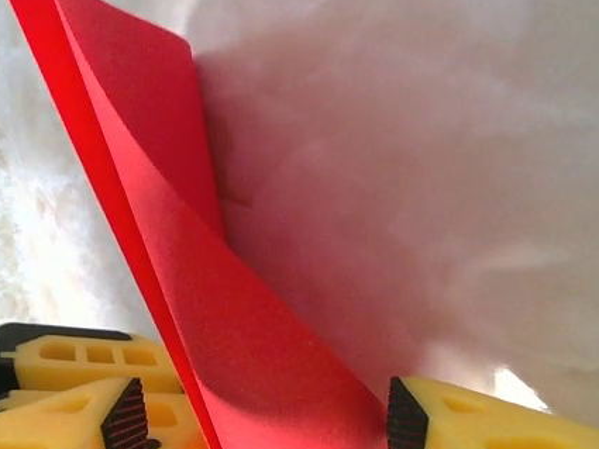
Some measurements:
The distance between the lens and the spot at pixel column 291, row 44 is one hundred twenty millimetres.
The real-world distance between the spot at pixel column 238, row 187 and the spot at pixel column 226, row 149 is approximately eleven millimetres.
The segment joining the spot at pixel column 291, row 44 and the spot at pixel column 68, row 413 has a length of eighty-four millimetres.
